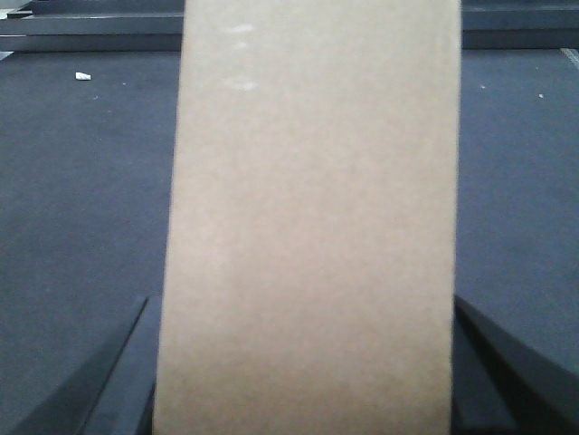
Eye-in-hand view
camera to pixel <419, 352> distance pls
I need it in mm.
77 millimeters
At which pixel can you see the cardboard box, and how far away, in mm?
<312, 218>, 79 millimeters
